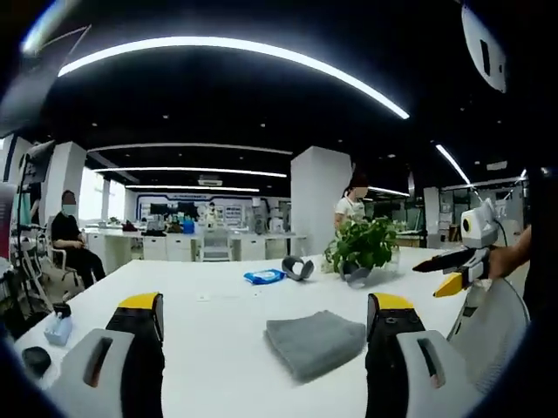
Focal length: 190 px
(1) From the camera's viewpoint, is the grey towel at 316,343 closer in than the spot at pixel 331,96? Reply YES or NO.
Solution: YES
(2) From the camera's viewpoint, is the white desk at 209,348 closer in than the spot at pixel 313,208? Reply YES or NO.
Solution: YES
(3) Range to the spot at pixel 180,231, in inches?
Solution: It's roughly 131 in from the lens.
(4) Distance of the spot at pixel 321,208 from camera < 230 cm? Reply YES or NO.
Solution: NO
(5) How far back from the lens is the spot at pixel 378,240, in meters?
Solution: That's 0.75 m.
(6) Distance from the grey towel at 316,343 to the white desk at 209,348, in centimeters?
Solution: About 23 cm, straight-line.
